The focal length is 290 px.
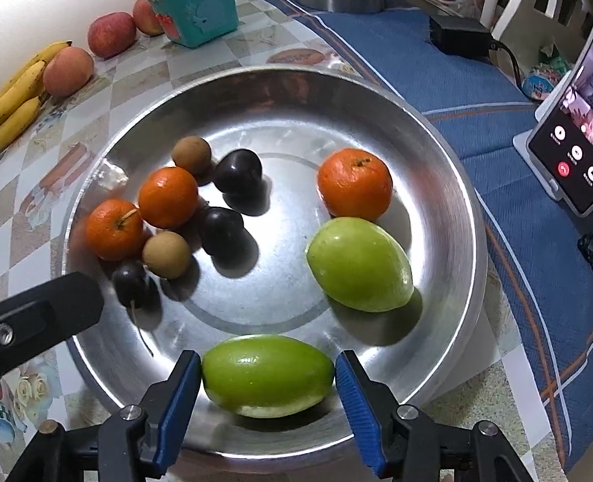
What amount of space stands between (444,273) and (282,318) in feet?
0.283

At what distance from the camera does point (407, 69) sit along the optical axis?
225mm

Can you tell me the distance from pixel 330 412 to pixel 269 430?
0.092 ft

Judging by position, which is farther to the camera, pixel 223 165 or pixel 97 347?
pixel 223 165

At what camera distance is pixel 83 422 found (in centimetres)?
11.7

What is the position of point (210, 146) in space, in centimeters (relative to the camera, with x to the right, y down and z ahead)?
(-5.3, -6.1, 17.4)

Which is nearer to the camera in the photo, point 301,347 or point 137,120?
point 301,347

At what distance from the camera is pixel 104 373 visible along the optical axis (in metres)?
0.106

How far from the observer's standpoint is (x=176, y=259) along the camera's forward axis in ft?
0.461

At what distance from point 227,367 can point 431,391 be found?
0.081 m

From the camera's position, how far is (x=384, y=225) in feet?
0.523

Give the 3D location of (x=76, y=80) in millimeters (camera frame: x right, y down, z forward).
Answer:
(-264, -219, 247)

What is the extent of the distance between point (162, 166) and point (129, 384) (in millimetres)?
143

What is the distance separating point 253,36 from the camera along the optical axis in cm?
25.9

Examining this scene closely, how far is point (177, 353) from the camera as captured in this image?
0.444 feet

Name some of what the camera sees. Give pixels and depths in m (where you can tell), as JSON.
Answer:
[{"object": "steel bowl", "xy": [447, 179], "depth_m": 0.141}, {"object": "phone", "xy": [589, 126]}]

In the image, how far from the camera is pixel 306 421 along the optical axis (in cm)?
10.9

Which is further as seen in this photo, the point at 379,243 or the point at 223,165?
the point at 223,165
